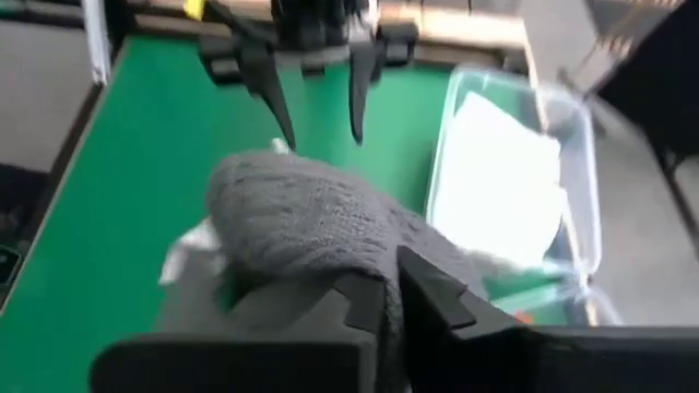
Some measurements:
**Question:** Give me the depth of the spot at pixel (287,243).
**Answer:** 94 mm

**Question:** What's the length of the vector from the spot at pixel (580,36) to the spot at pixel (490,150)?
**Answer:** 2608 mm

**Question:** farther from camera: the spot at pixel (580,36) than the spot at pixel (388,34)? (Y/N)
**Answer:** Y

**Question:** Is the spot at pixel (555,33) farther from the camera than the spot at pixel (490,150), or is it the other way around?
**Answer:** the spot at pixel (555,33)

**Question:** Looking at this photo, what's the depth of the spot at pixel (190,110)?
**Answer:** 603 mm

